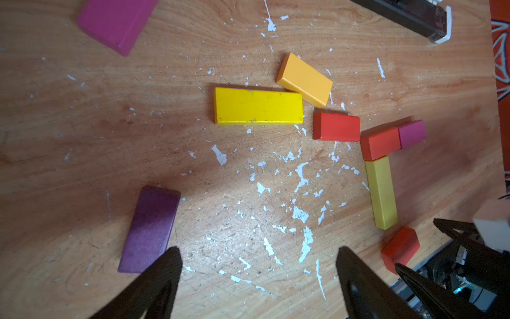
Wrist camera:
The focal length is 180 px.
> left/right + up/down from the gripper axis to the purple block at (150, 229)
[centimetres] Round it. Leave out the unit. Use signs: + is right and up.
(-8, -2)
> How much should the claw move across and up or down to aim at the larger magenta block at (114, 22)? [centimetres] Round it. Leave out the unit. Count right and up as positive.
(-10, 11)
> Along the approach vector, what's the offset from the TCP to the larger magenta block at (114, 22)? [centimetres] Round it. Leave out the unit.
9
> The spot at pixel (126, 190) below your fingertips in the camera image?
no
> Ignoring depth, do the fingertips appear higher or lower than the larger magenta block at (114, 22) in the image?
lower
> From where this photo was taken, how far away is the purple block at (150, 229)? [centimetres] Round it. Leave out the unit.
14
